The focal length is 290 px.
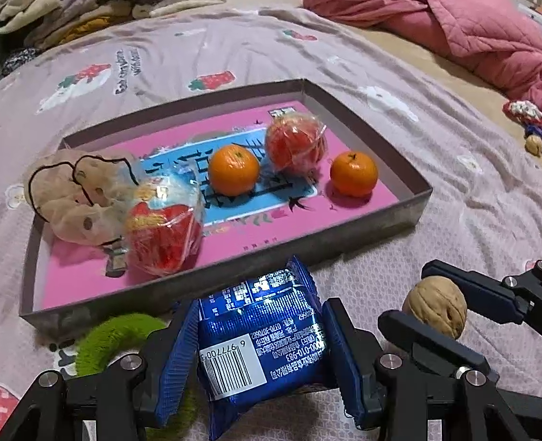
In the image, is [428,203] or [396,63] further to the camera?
[396,63]

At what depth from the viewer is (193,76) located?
40.6 centimetres

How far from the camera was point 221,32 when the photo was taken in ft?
1.802

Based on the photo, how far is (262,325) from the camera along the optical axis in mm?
109

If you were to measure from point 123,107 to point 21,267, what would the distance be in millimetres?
254

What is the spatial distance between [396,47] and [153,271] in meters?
0.716

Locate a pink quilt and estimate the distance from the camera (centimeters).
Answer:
(484,39), 42.7 centimeters

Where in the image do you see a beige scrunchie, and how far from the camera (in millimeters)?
[78, 197], 190 millimeters

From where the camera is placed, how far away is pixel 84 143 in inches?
10.92

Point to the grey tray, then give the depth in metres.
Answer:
(221, 279), 0.165 metres

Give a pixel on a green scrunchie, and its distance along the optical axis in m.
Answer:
(111, 336), 0.140 m

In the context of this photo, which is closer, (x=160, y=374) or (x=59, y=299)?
(x=160, y=374)

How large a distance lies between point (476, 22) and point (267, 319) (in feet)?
2.429

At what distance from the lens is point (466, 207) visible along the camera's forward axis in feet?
0.765

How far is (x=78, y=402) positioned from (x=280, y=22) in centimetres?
75.8

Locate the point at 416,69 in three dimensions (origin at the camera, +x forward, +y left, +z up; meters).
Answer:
(0.466, -0.282, 0.292)

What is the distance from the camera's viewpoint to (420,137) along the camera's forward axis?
0.947 feet

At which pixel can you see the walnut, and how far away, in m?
(436, 312), 0.107 m

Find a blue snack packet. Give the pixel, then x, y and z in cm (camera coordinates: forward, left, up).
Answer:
(264, 341), at (10.5, 0.2, -4.5)

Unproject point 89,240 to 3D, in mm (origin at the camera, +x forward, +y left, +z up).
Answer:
(182, 130, -14)

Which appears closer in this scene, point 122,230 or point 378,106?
point 122,230

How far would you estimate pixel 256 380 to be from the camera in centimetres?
9.7

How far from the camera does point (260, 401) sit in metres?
0.094
